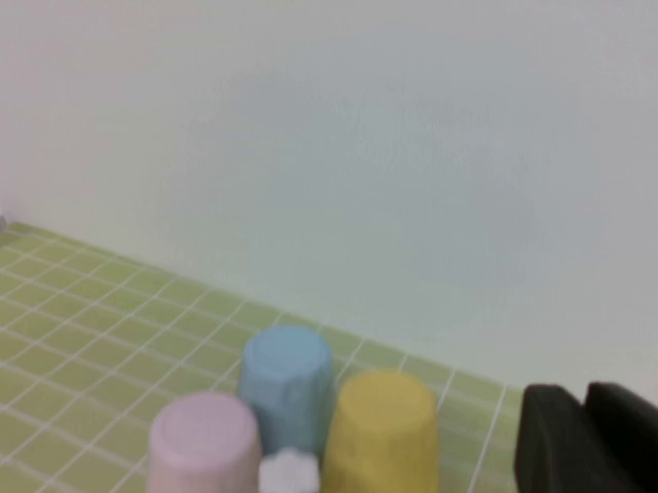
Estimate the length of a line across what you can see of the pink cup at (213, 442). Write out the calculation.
Physical span ≈ 6.0 cm
Edge pixels: (149, 442), (259, 442)
Apparent span = 259 − 149 = 110 px
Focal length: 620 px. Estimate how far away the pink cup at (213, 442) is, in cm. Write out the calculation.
Depth = focal length × physical span / apparent span = 620 × 6.0 / 110 = 33.8 cm
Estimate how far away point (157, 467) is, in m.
0.344
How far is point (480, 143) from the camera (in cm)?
49.6
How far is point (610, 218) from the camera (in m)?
0.475
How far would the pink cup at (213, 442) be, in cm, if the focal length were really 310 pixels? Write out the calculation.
Depth = focal length × physical span / apparent span = 310 × 6.0 / 110 = 16.9 cm
